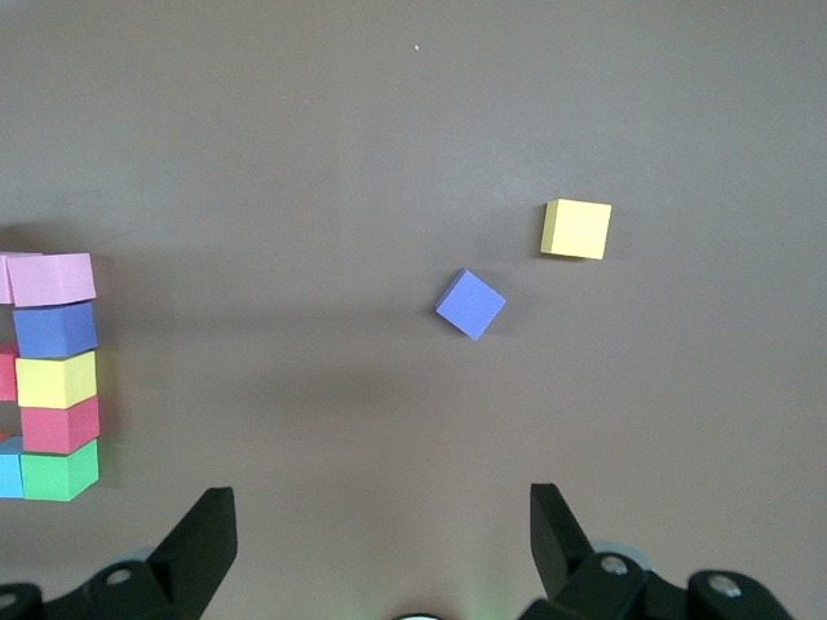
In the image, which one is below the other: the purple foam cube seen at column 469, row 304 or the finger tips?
The finger tips.
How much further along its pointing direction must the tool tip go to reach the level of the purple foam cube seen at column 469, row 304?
42.6cm.
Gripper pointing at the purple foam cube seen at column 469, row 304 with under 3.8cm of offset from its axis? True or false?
False.
